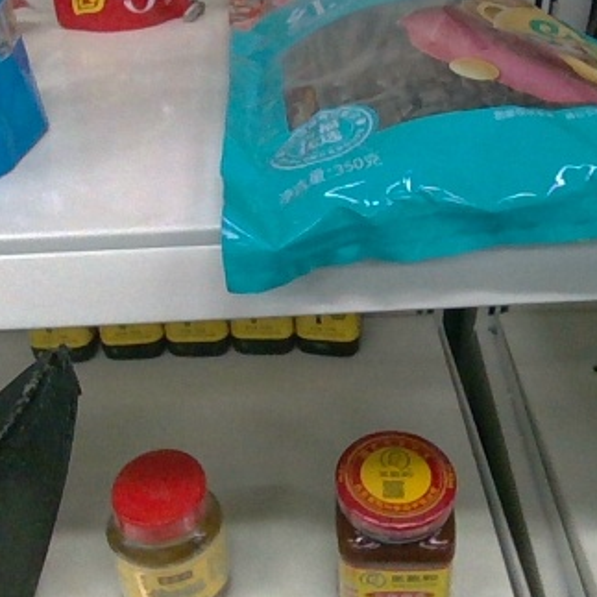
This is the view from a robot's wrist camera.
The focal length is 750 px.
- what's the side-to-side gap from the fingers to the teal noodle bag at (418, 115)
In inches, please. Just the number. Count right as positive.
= 1.3
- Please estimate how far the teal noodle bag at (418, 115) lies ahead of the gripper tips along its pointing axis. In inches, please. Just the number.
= 7.3
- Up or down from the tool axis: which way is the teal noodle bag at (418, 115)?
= down
